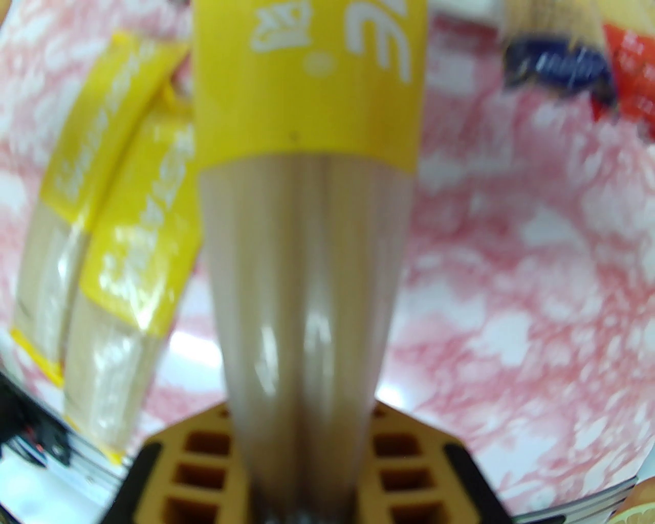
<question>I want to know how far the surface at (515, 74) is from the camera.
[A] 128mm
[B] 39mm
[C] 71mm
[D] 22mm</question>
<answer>A</answer>
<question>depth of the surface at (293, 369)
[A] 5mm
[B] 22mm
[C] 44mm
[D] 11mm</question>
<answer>C</answer>
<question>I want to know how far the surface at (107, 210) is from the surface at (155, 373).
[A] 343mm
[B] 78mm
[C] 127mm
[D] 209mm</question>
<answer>C</answer>
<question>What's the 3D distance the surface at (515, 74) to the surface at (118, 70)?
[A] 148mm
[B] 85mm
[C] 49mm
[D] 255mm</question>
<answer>D</answer>
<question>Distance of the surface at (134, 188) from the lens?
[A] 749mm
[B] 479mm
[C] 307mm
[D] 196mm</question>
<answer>D</answer>
